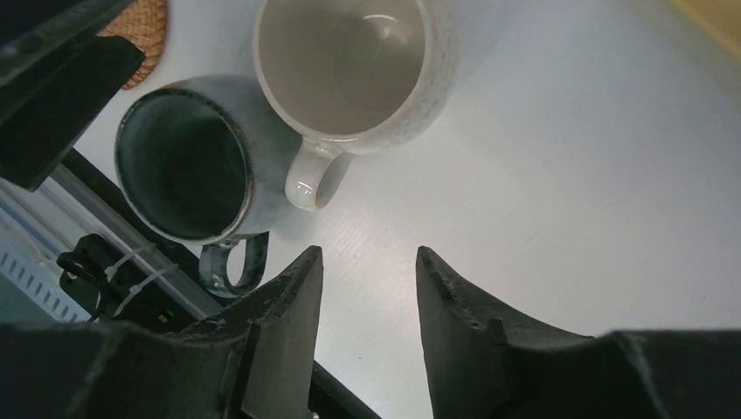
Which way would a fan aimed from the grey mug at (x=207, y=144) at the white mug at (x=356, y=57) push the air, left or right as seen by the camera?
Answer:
right
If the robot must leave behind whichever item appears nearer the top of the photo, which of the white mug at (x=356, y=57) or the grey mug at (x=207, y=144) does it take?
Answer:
the grey mug
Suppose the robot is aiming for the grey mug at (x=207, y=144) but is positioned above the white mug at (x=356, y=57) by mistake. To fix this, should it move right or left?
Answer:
left
